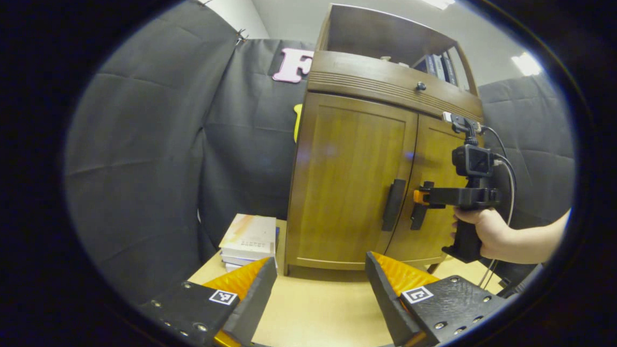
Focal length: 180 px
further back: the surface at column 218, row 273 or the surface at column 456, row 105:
the surface at column 218, row 273
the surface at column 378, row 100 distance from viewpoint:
351 millimetres
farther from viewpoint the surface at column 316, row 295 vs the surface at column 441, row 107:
the surface at column 316, row 295
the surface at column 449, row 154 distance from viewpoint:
321 millimetres
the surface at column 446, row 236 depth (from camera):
361 millimetres
